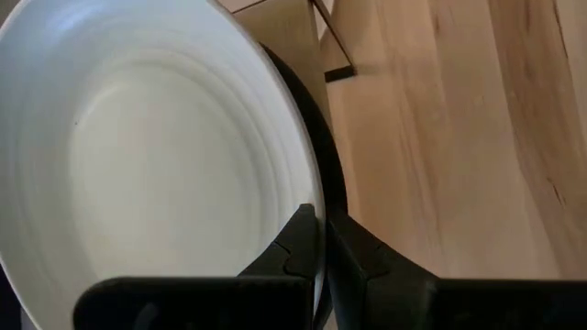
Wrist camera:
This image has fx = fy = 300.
i need the depth for the surface at (x=38, y=128)

Approximately 0.158 m

the depth at the surface at (x=537, y=98)?

Approximately 0.237 m

Which one's nearer, the surface at (x=68, y=243) or the surface at (x=258, y=102)?

The surface at (x=258, y=102)

Checking: how far is the surface at (x=108, y=160) from my camera right now?

Approximately 0.159 m

What's the distance to the surface at (x=482, y=189) from the camera position?

Approximately 0.252 m

Quick check: how far is the surface at (x=258, y=102) from the surface at (x=38, y=128)?

Approximately 0.131 m

What's the depth to the surface at (x=179, y=201)?

Approximately 0.150 m

Between the surface at (x=108, y=160) and the surface at (x=179, y=201), how far is it?

Approximately 0.048 m

